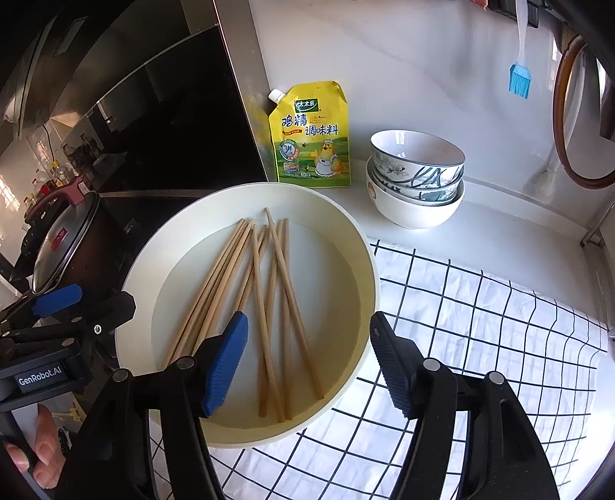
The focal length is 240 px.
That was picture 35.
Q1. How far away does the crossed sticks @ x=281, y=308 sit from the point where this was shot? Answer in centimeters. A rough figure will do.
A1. 25 centimetres

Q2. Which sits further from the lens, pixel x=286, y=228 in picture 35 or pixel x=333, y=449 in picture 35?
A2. pixel x=286, y=228 in picture 35

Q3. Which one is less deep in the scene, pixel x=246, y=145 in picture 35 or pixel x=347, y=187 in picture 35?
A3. pixel x=246, y=145 in picture 35

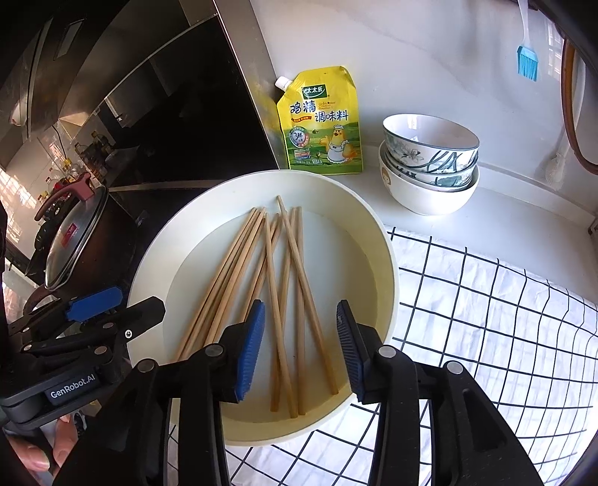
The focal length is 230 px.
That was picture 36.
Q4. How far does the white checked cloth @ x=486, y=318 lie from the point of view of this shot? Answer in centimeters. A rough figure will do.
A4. 19 centimetres

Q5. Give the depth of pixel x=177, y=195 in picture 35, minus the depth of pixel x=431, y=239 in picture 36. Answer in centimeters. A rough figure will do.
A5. 21 centimetres

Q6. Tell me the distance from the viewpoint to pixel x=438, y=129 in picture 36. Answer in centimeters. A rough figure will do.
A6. 23 centimetres

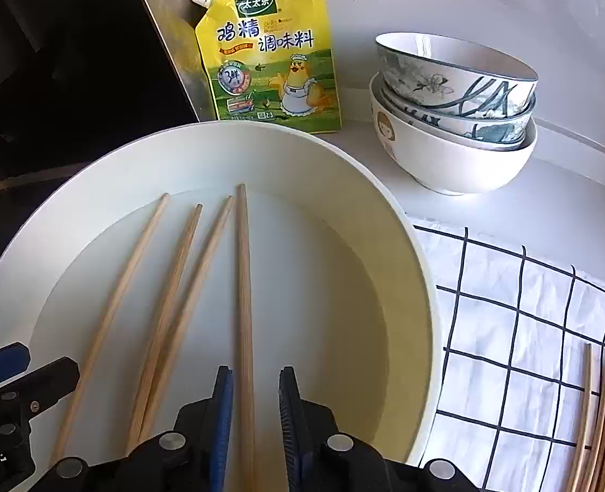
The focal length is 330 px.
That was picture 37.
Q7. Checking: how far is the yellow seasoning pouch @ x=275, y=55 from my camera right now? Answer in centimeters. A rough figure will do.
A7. 28 centimetres

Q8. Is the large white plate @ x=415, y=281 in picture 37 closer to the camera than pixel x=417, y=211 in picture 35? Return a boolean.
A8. true

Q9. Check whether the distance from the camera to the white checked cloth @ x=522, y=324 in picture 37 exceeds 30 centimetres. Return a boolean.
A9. false

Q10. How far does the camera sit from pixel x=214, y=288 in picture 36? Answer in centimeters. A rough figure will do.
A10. 26 centimetres

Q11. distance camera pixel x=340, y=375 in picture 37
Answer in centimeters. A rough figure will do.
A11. 16 centimetres

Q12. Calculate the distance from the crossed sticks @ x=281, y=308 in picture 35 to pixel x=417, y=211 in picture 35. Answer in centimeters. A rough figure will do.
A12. 19 centimetres

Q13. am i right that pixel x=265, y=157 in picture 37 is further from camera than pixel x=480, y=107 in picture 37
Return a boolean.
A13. true

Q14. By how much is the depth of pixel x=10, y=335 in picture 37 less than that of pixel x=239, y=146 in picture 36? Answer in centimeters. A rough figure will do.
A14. 15 centimetres

